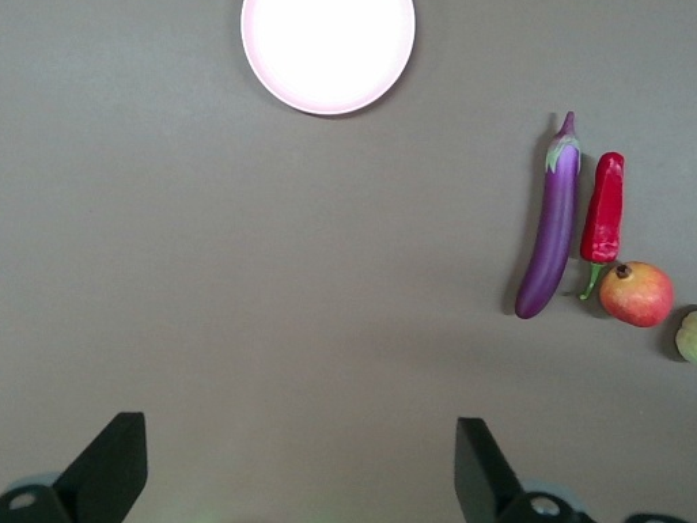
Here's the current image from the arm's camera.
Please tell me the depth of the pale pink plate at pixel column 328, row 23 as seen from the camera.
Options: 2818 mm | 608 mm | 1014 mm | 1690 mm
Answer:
608 mm
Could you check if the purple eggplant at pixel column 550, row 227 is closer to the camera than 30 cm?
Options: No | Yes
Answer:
No
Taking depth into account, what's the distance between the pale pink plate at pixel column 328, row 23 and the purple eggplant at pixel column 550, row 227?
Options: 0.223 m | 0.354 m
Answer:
0.354 m
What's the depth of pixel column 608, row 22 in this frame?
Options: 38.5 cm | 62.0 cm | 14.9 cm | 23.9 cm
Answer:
62.0 cm
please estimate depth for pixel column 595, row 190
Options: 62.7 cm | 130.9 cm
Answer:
62.7 cm
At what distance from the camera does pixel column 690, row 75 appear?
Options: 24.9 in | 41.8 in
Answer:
24.9 in
